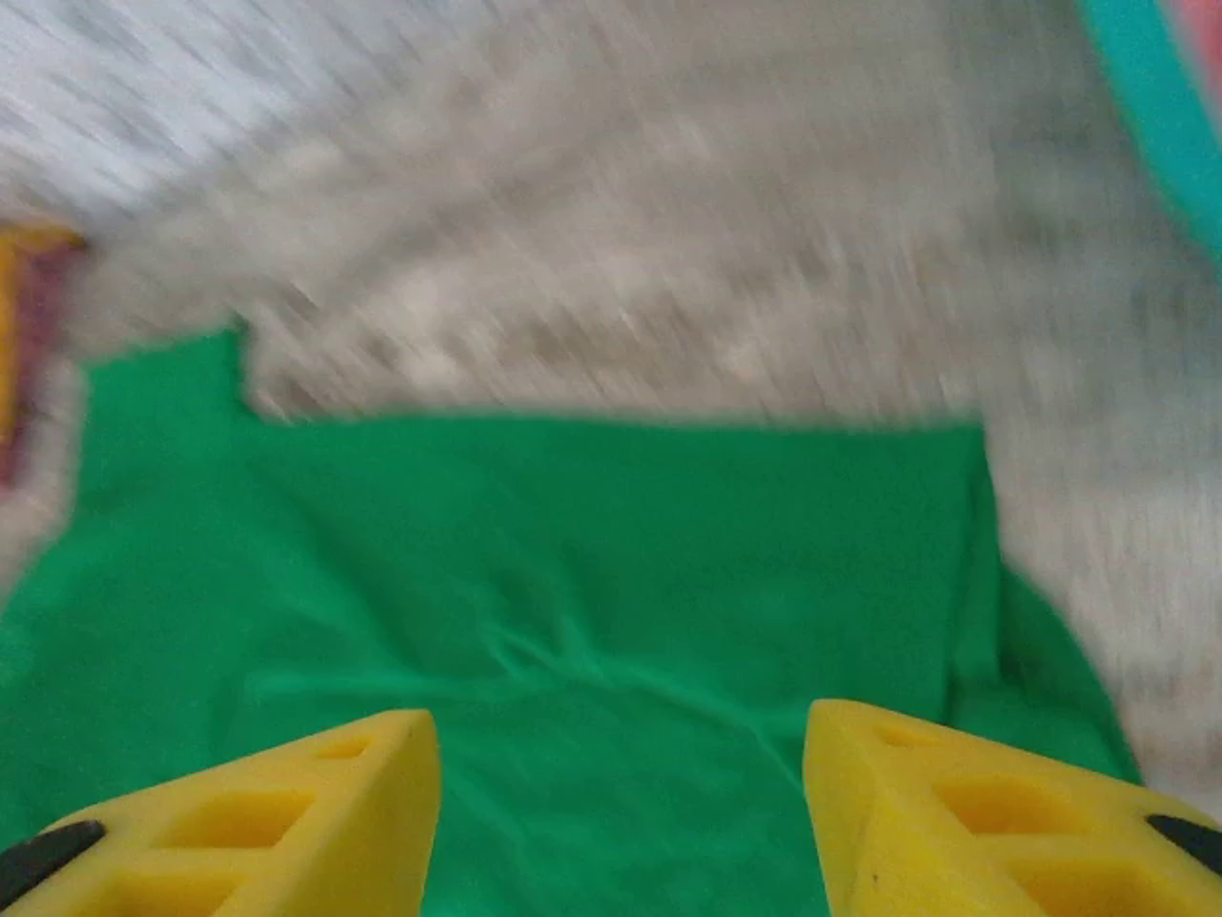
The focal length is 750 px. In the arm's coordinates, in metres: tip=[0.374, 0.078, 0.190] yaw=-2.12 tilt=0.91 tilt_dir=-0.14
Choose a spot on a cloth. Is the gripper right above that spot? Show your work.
Cloth: pixel (575, 575)
Spot straight below the gripper: (866, 737)
Gap right in the image ≈ -0.103 m
Gap up in the image ≈ 0.063 m
Image right, in the arm's axes = (cos(yaw), sin(yaw)) = (cos(-2.12), sin(-2.12)) = (-0.522, -0.853)
Image up, in the arm's axes = (-sin(yaw), cos(yaw)) = (0.853, -0.522)
Move = gap right × image right + gap up × image up = -0.103 × (-0.522, -0.853) + 0.063 × (0.853, -0.522) = (0.108, 0.055) m
Target = tip + move = (0.374, 0.078) + (0.108, 0.055) = (0.482, 0.133) m
Distance to move = √(0.108² + 0.055²) = 0.121 m
Lined up (within 0.02 m)? 0.121 ≥ 0.02, so no
